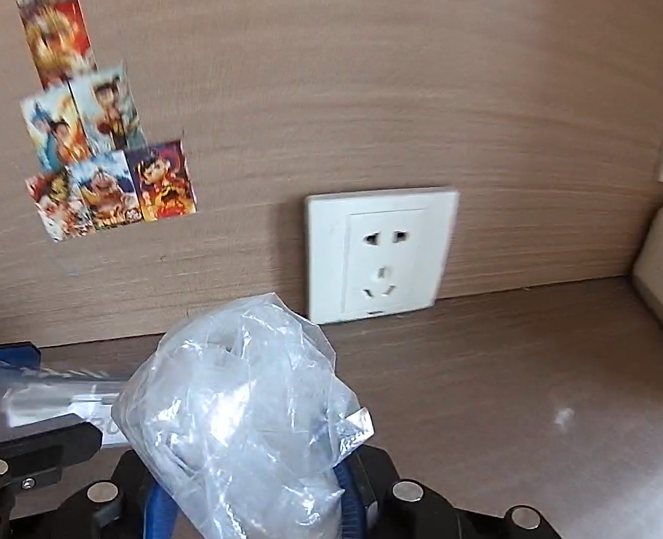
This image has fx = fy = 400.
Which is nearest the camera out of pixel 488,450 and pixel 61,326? Pixel 488,450
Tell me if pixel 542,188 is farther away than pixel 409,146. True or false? True
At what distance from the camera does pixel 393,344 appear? 237mm
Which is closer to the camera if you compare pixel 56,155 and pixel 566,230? Pixel 56,155
